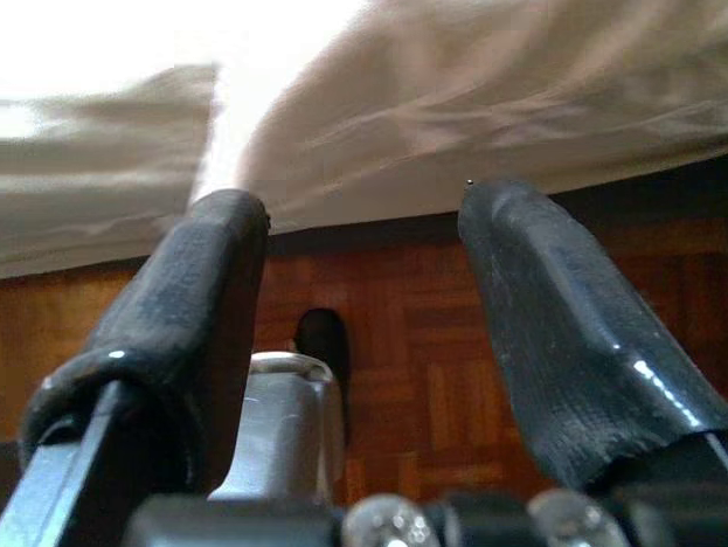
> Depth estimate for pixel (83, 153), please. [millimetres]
231 millimetres
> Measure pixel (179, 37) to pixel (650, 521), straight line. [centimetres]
22.7 centimetres
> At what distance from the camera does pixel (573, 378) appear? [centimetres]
5.9 centimetres
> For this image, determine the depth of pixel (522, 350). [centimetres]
6.9 centimetres
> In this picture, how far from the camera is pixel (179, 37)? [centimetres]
20.0 centimetres
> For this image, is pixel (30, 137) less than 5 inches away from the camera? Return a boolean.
false
